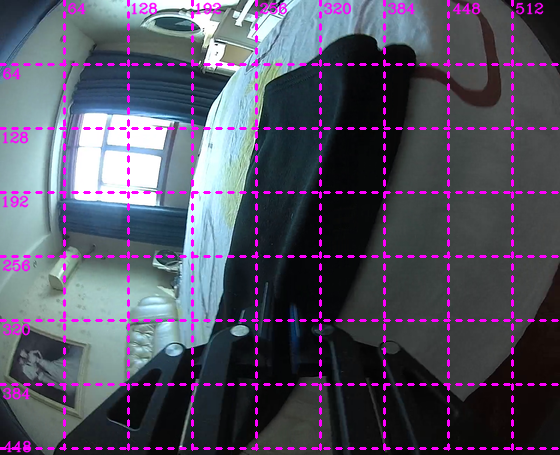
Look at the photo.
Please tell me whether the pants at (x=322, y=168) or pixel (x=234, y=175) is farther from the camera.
Pixel (x=234, y=175)

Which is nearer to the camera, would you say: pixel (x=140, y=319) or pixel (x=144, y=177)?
Pixel (x=140, y=319)

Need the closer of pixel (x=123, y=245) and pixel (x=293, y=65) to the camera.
Pixel (x=293, y=65)

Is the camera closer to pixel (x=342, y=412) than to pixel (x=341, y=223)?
Yes

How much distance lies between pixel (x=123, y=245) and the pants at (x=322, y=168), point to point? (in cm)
357.5 cm

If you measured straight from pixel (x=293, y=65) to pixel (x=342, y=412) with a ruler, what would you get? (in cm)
28.4 cm

